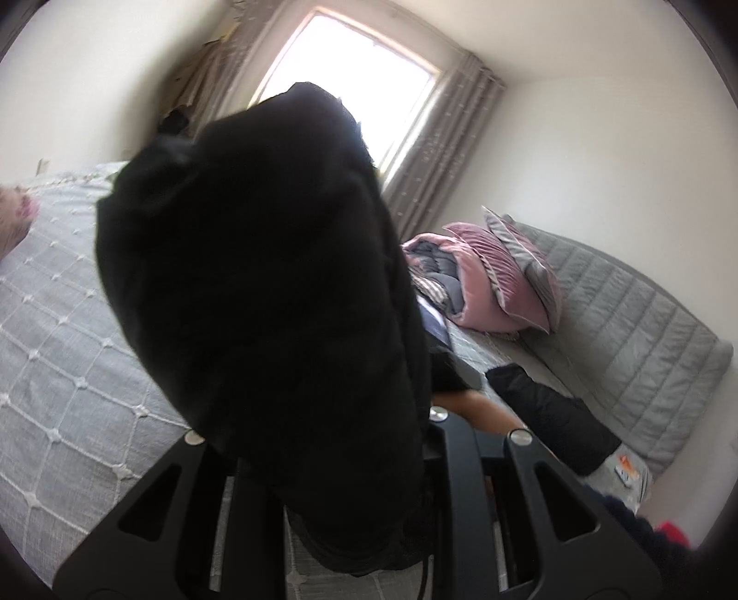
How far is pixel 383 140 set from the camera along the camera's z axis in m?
2.404

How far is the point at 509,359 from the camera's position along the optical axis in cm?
99.1

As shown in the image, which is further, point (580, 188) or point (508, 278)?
point (580, 188)

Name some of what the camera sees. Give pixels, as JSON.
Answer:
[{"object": "grey padded headboard", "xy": [637, 351]}, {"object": "grey quilted bedspread", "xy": [56, 351]}, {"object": "black jacket", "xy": [258, 286]}]

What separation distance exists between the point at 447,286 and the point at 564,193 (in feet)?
3.837

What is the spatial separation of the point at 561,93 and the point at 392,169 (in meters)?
1.749

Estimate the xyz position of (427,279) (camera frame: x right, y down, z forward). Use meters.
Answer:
(0.311, -0.068, 1.293)

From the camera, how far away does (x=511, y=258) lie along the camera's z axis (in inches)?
44.91

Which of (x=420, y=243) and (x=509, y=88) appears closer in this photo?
(x=420, y=243)

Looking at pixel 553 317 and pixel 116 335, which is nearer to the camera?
pixel 116 335

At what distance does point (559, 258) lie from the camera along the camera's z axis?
1286 millimetres

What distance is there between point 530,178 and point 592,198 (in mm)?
595

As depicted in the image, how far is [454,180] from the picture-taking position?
250.5cm

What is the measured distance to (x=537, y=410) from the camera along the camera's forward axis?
22.35 inches

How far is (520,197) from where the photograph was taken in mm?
1770

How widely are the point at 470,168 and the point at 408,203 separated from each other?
28.50 inches

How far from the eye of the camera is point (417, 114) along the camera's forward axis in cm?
224.1

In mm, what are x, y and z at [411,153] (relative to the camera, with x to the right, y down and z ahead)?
(449, -1228, 2261)
